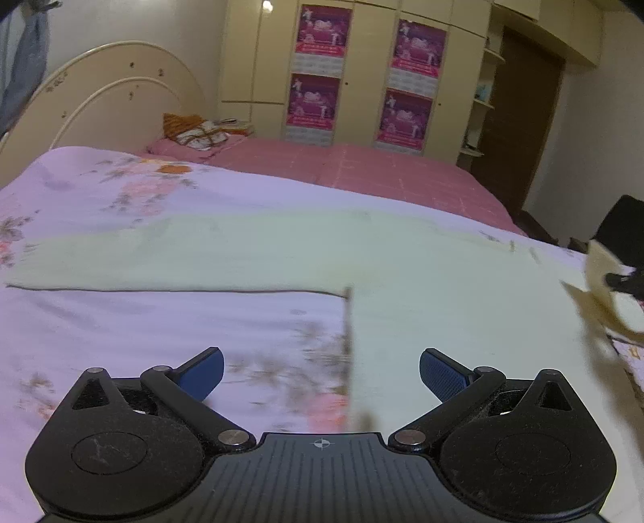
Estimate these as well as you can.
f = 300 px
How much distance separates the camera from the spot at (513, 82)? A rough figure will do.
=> Somewhere near 1.9 metres.
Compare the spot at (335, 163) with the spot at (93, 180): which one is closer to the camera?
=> The spot at (93, 180) is closest.
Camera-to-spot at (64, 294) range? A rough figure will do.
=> Depth: 0.2 metres.
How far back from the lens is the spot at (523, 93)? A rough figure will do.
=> Looks like 2.0 metres.
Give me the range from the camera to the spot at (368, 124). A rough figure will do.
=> 2.1 metres or so.
